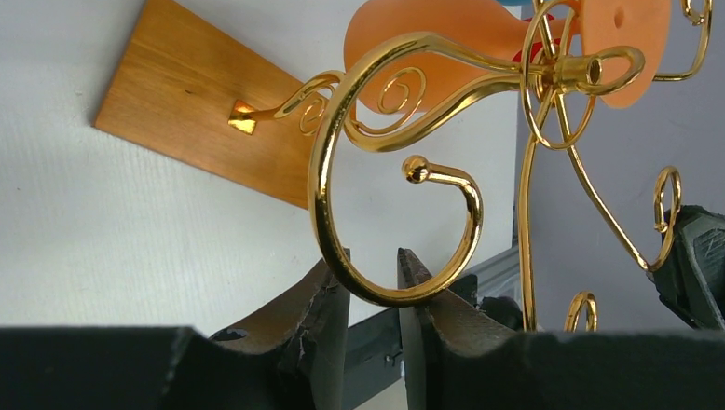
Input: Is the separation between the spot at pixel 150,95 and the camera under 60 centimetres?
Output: yes
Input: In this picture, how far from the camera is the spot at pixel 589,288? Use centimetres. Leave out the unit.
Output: 79.0
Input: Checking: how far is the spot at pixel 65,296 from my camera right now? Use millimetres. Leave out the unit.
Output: 334
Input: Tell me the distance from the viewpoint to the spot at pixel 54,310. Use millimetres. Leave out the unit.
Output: 331
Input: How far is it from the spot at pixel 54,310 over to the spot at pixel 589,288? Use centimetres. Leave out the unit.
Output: 84.5
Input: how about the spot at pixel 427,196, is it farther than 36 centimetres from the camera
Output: yes
